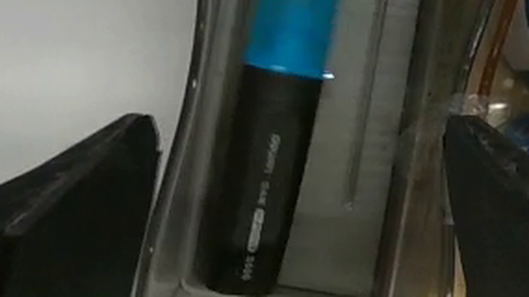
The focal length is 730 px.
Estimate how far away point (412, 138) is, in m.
0.250
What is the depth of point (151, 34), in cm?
24.7
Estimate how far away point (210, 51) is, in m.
0.240
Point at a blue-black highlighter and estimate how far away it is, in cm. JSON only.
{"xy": [284, 67], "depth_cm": 22.4}
